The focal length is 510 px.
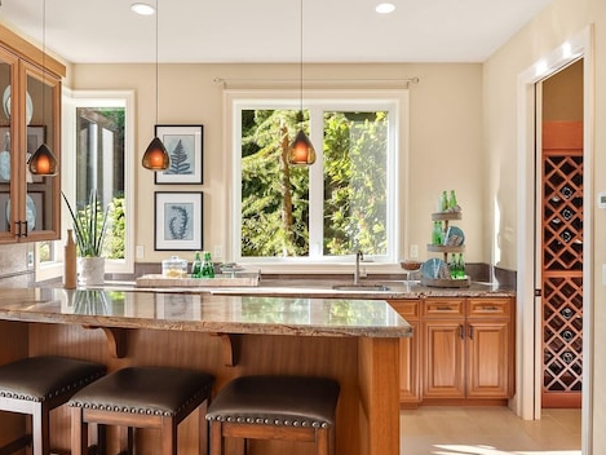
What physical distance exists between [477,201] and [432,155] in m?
0.54

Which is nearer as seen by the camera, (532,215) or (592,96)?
(592,96)

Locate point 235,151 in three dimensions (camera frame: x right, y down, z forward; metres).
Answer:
(-0.58, -0.65, 4.39)

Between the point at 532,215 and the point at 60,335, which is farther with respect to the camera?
the point at 532,215

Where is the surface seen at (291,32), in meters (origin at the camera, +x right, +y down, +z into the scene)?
(-0.08, -1.39, 3.66)

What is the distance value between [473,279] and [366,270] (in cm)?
91

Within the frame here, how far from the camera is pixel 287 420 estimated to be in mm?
1726

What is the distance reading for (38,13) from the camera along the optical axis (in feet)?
11.0

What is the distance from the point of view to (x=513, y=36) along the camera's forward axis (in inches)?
146

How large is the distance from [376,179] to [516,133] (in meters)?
1.22

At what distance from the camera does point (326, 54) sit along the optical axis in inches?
162

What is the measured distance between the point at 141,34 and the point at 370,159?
2078mm

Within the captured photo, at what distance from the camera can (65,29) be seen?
359 centimetres

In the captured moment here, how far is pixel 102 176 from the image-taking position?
4461 mm

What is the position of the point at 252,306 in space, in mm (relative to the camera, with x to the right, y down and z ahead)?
(-204, 323, 2043)

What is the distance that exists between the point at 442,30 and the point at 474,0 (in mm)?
463

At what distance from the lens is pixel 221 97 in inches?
170

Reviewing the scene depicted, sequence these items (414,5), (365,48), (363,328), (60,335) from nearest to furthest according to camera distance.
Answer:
(363,328), (60,335), (414,5), (365,48)

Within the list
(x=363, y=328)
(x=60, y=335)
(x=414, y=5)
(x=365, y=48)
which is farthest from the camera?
(x=365, y=48)

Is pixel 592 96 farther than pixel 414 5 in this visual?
No

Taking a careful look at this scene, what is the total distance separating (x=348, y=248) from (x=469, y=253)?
103 cm

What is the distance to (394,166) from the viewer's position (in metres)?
4.39

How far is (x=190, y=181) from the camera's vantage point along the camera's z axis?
430 centimetres
